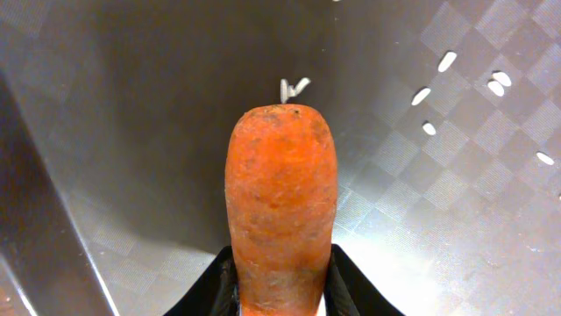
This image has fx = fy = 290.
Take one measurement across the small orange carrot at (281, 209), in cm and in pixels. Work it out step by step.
Physical size ≈ 3.0 cm
Edge pixels: (226, 209), (336, 209)
Size in pixels = 336 - 226 = 110 px
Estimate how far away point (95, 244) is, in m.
0.096
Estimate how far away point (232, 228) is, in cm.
7.9
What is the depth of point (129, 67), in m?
0.080
